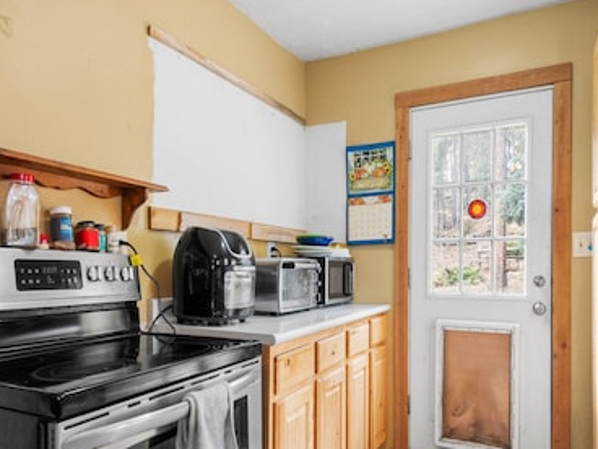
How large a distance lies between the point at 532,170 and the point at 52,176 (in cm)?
224

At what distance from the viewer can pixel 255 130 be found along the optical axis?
2595mm

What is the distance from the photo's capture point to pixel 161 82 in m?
1.98

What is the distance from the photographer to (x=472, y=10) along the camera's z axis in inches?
100.0

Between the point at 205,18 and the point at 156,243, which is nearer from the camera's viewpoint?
the point at 156,243

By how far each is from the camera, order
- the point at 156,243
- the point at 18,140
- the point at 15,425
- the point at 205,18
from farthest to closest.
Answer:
the point at 205,18
the point at 156,243
the point at 18,140
the point at 15,425

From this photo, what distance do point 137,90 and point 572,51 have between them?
6.97 feet

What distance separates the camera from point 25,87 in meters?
1.43

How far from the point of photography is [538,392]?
7.88 ft

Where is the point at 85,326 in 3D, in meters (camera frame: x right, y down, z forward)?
(-0.67, 0.32, 1.45)

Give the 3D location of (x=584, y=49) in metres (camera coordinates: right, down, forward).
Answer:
(1.43, -0.87, 2.42)

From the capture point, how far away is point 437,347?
2619mm

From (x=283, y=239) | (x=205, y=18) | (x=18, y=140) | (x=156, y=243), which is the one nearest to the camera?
(x=18, y=140)

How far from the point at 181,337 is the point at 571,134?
2.13 meters

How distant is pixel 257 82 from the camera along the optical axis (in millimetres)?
2645

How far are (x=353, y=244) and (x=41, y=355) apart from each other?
77.5 inches

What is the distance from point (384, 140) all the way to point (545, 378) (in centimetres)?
157

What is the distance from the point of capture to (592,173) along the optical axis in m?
2.32

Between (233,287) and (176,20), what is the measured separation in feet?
3.93

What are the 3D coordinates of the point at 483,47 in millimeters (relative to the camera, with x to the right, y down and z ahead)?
(1009, -957, 2643)

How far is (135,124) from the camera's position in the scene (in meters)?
1.85

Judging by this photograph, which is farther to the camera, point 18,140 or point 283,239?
point 283,239
